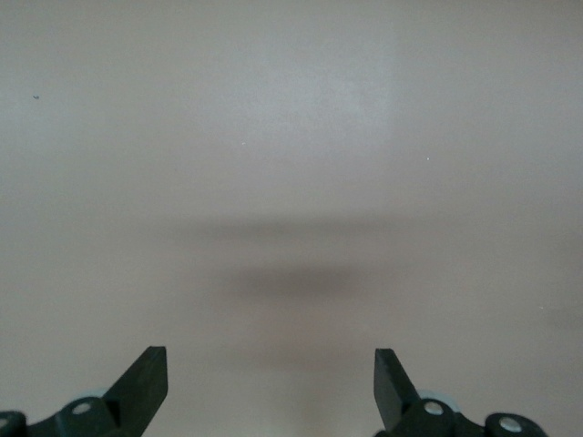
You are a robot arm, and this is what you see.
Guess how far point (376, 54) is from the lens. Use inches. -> Approximately 19.5 in.
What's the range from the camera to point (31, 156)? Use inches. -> Approximately 20.9 in.
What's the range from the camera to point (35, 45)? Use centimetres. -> Approximately 50.2 cm.
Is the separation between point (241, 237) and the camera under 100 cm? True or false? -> True.
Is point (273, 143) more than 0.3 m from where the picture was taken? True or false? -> True.
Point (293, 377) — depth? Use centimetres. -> Approximately 58.9 cm.
